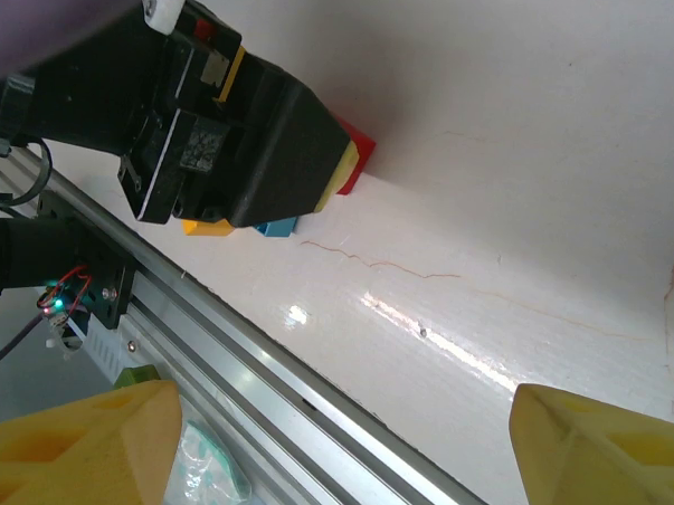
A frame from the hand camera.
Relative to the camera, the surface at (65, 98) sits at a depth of 13.2cm.
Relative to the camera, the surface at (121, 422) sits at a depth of 7.3cm.
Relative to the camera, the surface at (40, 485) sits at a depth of 5.7cm.
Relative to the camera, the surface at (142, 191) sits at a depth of 14.4cm.
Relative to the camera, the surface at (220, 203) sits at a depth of 16.7cm.
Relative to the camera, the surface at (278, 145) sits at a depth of 15.3cm.
